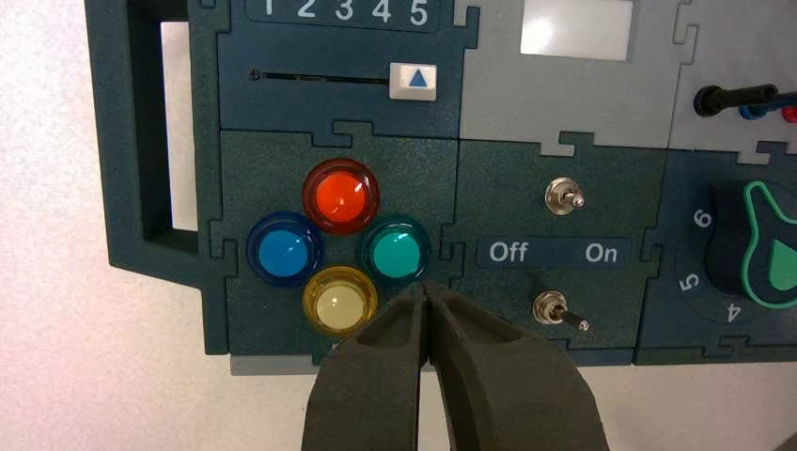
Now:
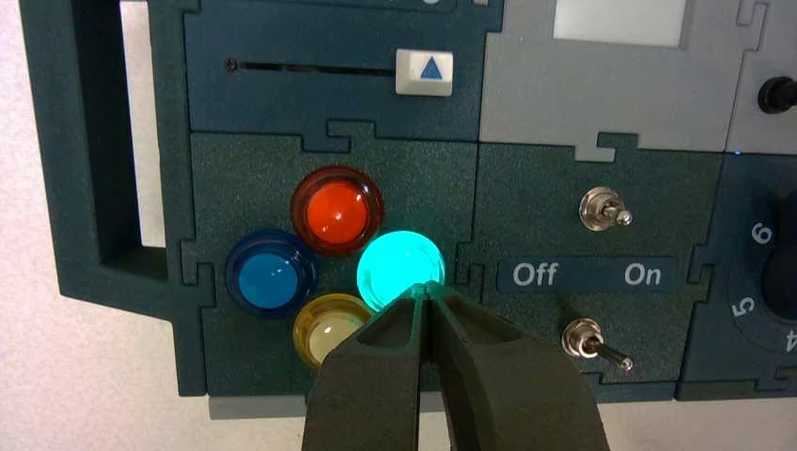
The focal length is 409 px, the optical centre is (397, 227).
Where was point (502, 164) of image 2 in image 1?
[479, 158]
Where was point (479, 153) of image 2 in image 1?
[460, 148]
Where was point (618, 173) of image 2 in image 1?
[578, 165]
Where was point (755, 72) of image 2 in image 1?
[690, 82]
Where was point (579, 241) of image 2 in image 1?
[546, 224]
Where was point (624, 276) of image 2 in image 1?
[585, 254]
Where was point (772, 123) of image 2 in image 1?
[706, 124]
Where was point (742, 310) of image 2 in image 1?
[688, 285]
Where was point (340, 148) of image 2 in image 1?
[343, 144]
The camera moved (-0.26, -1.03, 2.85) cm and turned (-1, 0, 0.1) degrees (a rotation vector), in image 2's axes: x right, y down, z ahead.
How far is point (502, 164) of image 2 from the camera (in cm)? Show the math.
In image 1: (479, 158)
Lens distortion: small
Corrected for the turn = (479, 158) rotated by (1, 0, -0.1) degrees = (479, 150)
Parallax in x = 479 - 502 = -23 px
Pixels from centre = 479 - 397 = 82 px
Depth = (focal length * move right - pixels from centre * move ahead) / parallax = (409 * (-0.26) - 82 * 2.85) / (-23) = (-106.34 - 233.7) / (-23) = -340.04 / (-23) = 14.8 cm
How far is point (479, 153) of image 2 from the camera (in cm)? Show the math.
In image 1: (460, 148)
Lens distortion: small
Corrected for the turn = (460, 148) rotated by (1, 0, -0.1) degrees = (460, 140)
Parallax in x = 460 - 479 = -19 px
Pixels from centre = 460 - 397 = 63 px
Depth = (focal length * move right - pixels from centre * move ahead) / parallax = (409 * (-0.26) - 63 * 2.85) / (-19) = (-106.34 - 179.55) / (-19) = -285.89 / (-19) = 15.0 cm
